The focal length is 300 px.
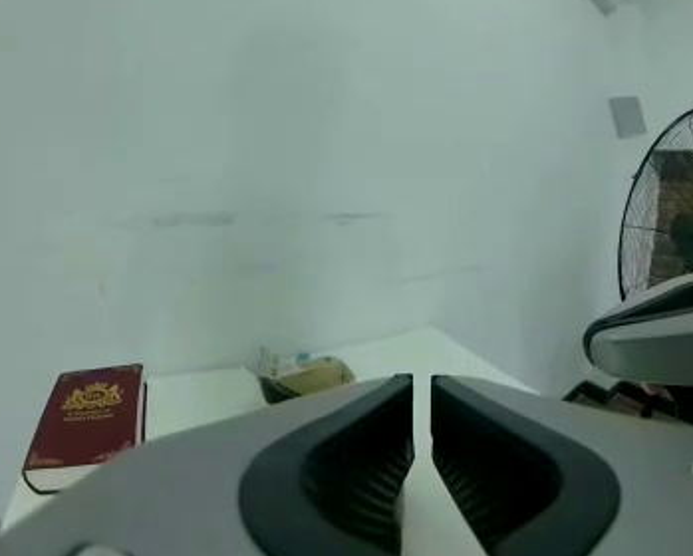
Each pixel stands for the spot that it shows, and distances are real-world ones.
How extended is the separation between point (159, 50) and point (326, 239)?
42.3cm

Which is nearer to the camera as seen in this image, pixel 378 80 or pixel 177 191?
pixel 177 191

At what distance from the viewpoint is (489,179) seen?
26.22 inches

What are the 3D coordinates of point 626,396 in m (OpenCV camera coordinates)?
(1.531, 0.746, 1.209)

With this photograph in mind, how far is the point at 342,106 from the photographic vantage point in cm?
49.6

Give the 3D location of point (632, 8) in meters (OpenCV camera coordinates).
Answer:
(1.270, -1.253, 0.646)

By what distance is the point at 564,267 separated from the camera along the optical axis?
0.896m

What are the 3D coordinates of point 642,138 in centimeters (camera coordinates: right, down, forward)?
(126.0, -59.0, 81.0)

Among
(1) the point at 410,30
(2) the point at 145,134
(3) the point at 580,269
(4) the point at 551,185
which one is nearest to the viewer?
(2) the point at 145,134

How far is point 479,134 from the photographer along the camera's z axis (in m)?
0.618

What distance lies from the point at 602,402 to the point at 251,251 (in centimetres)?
181.3

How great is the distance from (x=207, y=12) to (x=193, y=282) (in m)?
0.439

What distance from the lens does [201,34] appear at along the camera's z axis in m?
0.380

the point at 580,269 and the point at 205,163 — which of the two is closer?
the point at 205,163

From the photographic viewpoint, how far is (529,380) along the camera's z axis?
0.973 m

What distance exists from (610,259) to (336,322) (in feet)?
4.359

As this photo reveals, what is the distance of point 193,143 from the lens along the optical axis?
0.433 metres

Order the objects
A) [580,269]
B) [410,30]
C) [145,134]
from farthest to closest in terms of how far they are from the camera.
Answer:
[580,269]
[410,30]
[145,134]

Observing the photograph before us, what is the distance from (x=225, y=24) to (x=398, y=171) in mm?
410

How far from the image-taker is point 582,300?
3.334 feet

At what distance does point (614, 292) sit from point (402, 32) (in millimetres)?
1573

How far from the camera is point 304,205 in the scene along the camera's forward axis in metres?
0.527

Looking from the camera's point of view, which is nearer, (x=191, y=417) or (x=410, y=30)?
(x=191, y=417)
